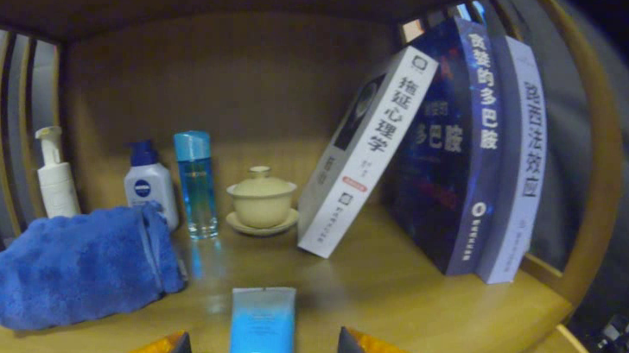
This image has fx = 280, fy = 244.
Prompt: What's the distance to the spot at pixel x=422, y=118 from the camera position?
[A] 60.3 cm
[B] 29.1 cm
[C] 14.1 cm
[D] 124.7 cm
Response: B

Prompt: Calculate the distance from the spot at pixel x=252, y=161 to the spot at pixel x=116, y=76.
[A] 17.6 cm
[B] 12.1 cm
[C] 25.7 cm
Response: C

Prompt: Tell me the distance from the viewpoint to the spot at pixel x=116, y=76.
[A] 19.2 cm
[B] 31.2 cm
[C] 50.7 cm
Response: B

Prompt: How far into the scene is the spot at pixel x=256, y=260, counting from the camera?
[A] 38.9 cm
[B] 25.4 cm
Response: B

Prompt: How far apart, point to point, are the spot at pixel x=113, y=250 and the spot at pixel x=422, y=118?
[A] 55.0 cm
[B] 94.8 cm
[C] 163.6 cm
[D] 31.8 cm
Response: D

